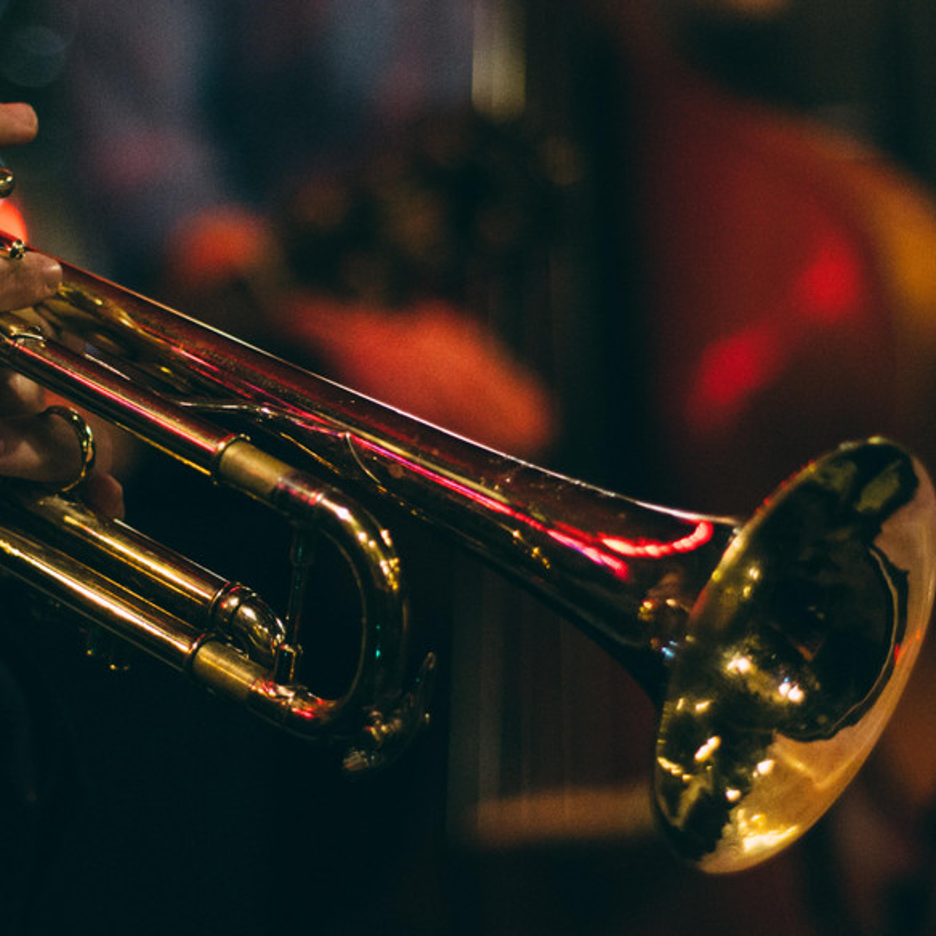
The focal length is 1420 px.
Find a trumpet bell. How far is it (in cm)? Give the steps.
Position in the image: (795, 656)
Edges: (696, 861), (898, 447)
Span in pixels = sqrt((898 - 696)**2 + (861 - 447)**2) = 461 px
Actual span ~ 12.2 cm
Distance = focal length * actual span / span in pixels = 1420 * 12.2 / 461 = 37.6 cm
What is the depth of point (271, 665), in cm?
35.8
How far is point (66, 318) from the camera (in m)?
0.382
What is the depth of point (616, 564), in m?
0.352
